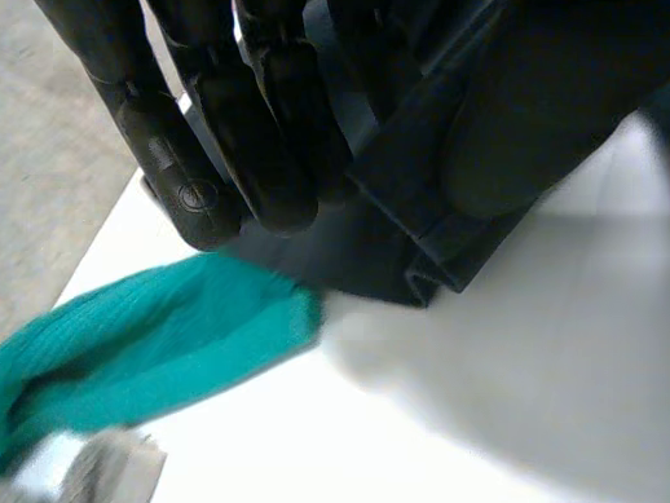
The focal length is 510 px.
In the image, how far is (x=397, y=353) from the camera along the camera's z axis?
0.15 m

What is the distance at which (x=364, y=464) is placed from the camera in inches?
5.56

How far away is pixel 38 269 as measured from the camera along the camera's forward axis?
0.53 meters

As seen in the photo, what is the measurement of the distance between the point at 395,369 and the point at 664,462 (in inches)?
2.80

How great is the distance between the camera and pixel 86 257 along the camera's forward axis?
0.54 meters

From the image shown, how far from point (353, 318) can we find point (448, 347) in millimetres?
41

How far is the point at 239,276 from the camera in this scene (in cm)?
22.2

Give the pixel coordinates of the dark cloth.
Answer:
(408, 250)

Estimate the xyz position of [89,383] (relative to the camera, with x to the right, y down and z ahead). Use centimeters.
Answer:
(-13.0, 7.0, 27.1)

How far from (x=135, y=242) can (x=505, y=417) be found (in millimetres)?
372

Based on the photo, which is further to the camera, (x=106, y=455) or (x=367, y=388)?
(x=106, y=455)

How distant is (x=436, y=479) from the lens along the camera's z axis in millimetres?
124

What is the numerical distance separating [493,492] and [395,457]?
2.9cm

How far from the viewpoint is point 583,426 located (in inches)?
4.23

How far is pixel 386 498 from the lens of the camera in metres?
0.13

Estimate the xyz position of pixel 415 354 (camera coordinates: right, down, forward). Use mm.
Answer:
(23, 30, 147)

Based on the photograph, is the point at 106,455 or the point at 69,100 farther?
the point at 69,100
